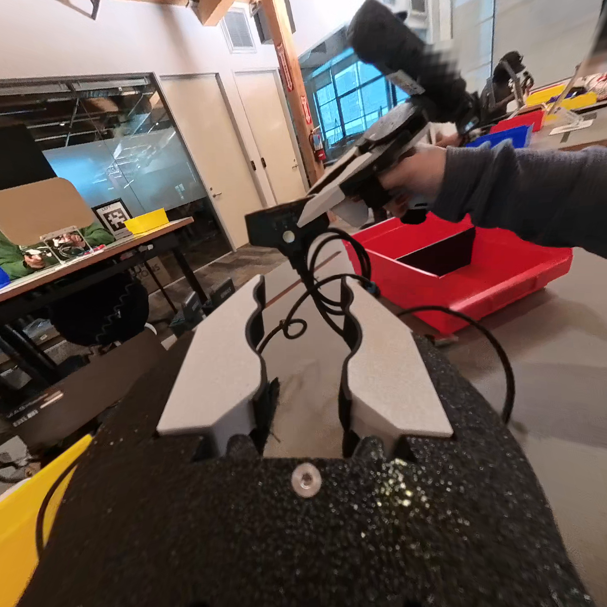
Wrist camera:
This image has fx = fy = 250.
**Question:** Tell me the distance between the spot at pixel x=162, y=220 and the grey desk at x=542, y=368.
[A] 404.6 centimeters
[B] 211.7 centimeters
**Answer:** B

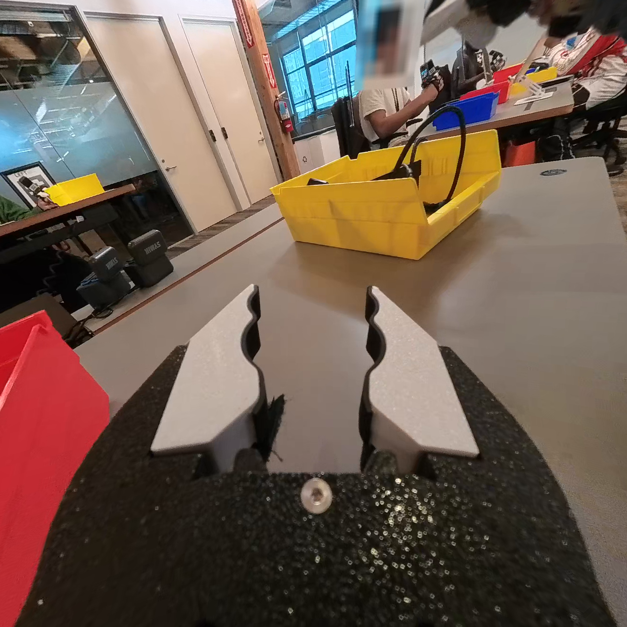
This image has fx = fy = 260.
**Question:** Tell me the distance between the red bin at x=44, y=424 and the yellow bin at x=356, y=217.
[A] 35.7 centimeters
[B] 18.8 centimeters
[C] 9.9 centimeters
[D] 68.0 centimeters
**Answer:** A

